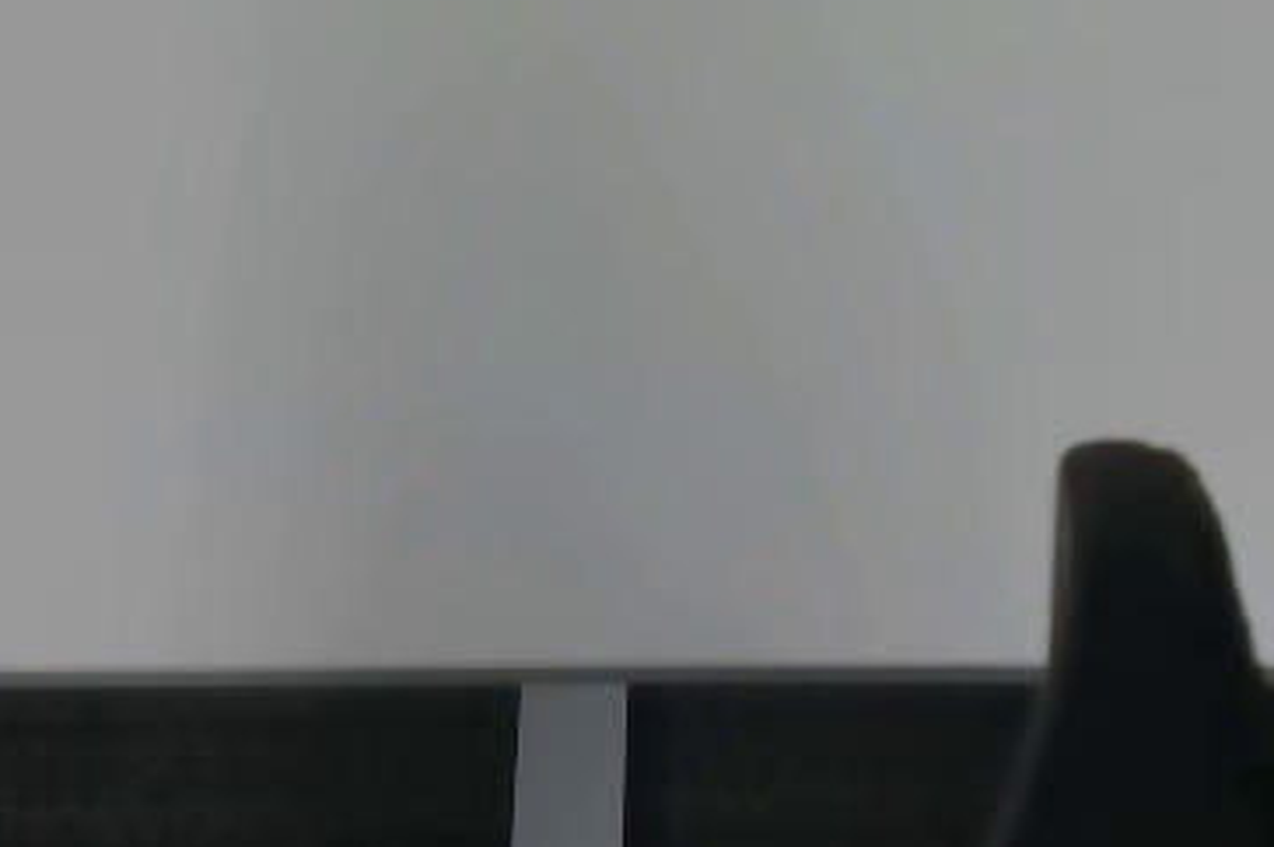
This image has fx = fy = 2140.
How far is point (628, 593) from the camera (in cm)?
49.8
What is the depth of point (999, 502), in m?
0.12
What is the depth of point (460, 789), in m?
1.25
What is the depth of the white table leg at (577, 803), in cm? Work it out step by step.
True span ≈ 6.2 cm
Opposite edges: (516, 801), (624, 805)
Span in pixels = √((624 - 516)² + (805 - 801)²) = 108 px
Depth = focal length × true span / span in pixels = 2140 × 6.2 / 108 = 122.9 cm
